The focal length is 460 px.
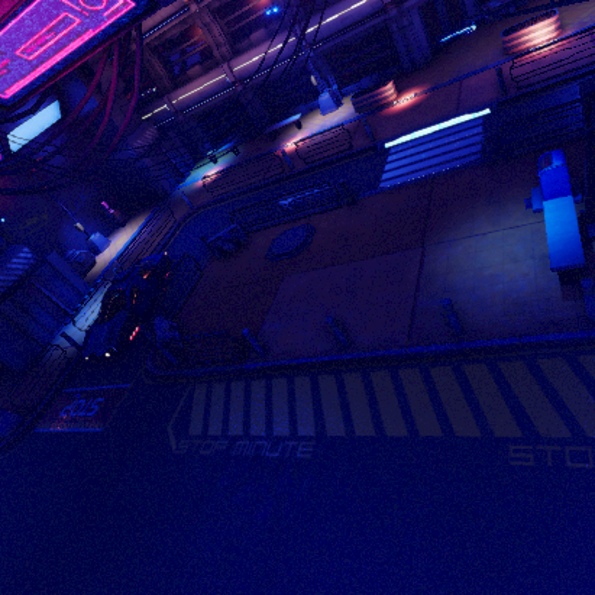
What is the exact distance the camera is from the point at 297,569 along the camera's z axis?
28.8 feet

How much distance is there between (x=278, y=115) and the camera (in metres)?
29.7

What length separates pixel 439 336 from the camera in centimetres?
1090

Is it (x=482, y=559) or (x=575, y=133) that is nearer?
(x=482, y=559)

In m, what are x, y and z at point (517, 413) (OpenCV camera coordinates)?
(4.22, 2.23, 8.86)

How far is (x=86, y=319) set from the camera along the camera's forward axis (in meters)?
20.5

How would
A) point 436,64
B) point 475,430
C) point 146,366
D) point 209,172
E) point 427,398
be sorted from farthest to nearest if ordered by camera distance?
1. point 209,172
2. point 436,64
3. point 146,366
4. point 427,398
5. point 475,430

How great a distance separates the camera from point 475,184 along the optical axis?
14608 millimetres

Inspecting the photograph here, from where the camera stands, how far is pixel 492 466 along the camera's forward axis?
27.5 ft

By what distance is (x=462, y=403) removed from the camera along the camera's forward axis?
9586 millimetres

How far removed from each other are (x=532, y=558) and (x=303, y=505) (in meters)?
4.33

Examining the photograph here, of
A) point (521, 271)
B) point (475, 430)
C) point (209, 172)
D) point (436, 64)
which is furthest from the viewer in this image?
point (209, 172)

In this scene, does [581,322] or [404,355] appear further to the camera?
[404,355]

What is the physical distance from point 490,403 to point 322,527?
4157mm

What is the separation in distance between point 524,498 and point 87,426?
13.6 metres

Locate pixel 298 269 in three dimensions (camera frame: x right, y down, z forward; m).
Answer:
(0.06, -0.94, 16.05)

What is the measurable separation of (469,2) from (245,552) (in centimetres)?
2763

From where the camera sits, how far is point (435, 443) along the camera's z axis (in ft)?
30.3

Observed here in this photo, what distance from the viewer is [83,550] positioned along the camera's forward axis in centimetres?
1178

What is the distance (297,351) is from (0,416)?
12.4 metres

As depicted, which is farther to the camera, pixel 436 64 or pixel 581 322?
pixel 436 64

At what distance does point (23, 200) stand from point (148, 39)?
12.0 meters

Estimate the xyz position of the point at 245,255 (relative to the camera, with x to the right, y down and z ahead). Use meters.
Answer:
(-2.11, -1.70, 18.85)
